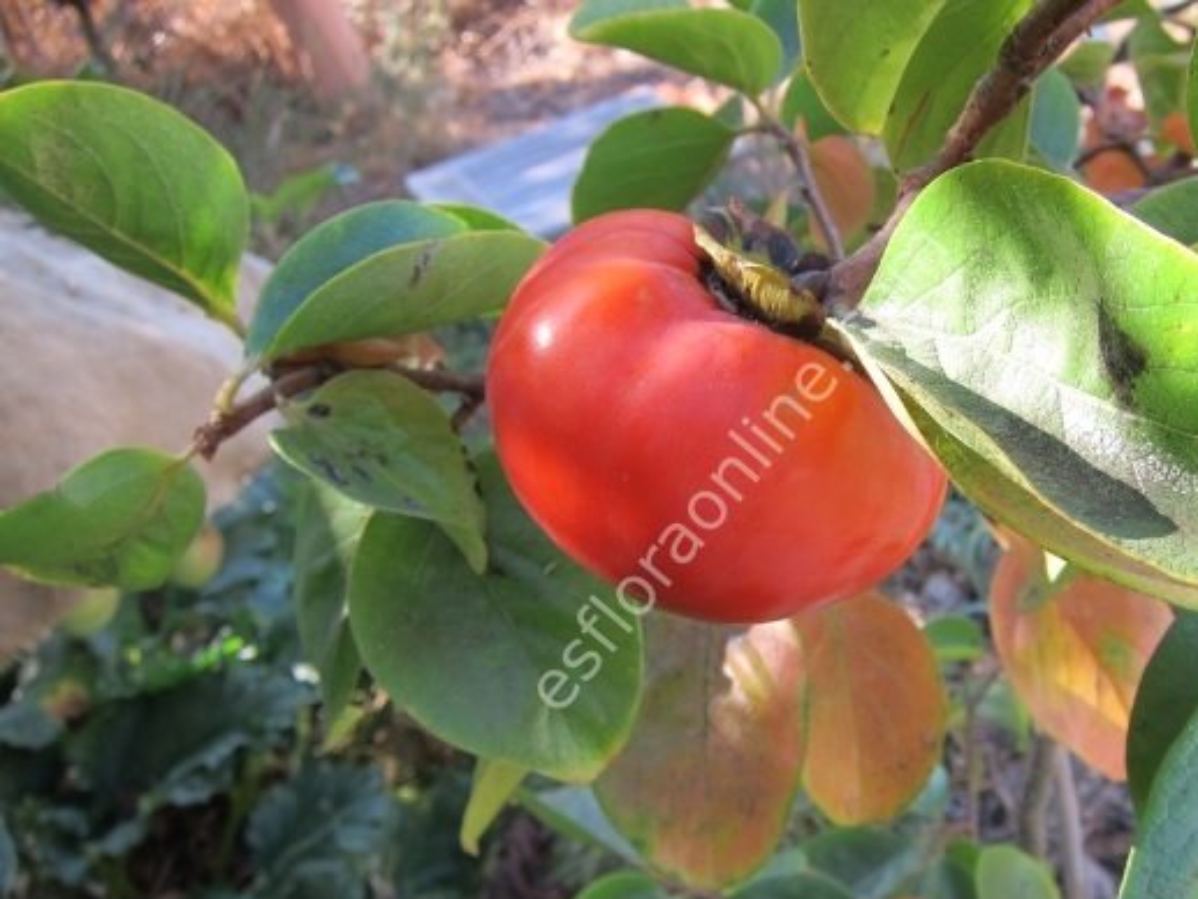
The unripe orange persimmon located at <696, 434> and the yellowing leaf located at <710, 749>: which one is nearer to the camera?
The unripe orange persimmon.
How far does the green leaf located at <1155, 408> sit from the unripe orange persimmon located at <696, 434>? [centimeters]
8cm.
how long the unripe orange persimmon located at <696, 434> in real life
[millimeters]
75mm.
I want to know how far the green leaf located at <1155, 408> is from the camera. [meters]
0.29m.
